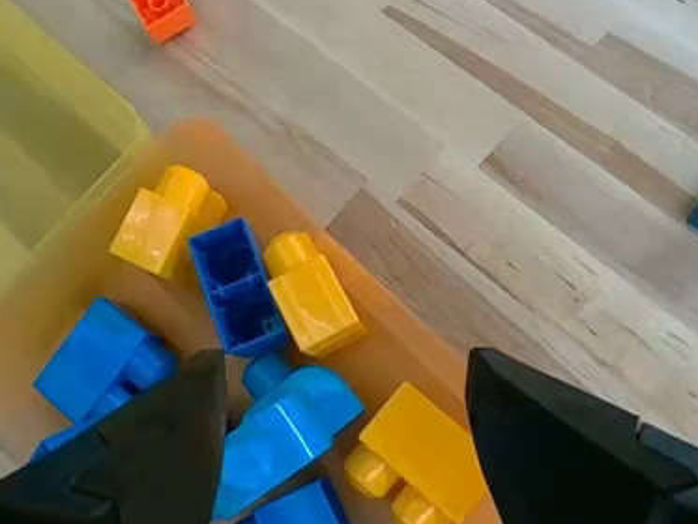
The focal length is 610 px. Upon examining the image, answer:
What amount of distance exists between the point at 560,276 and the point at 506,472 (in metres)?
0.273

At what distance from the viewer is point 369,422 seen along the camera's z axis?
0.332 meters

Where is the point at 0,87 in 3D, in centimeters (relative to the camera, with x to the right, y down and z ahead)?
(-24.5, -12.3, 40.8)

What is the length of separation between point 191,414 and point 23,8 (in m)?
0.453

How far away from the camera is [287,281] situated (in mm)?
294

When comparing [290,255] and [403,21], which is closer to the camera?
[290,255]

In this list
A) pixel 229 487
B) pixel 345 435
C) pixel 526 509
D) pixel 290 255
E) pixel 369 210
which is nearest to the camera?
pixel 526 509

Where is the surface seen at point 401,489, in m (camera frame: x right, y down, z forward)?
(0.027, 0.120, 0.321)

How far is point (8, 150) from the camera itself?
39.8 cm

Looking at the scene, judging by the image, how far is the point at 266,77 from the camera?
1.283ft

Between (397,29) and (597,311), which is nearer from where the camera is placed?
(597,311)

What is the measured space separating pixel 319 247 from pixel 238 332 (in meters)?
0.059

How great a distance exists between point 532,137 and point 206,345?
0.743 feet

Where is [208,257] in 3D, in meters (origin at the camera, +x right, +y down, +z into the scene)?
(-0.074, -0.002, 0.315)

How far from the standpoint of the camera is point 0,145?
0.399 meters

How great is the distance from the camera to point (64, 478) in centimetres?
5.9

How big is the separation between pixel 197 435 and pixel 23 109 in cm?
40.2

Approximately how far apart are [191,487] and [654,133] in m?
0.354

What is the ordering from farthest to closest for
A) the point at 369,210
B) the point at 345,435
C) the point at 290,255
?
the point at 369,210 → the point at 345,435 → the point at 290,255

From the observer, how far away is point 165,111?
0.393 m

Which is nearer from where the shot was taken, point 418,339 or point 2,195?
point 418,339

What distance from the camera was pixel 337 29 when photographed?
39.3 centimetres

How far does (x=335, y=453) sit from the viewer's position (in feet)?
1.088
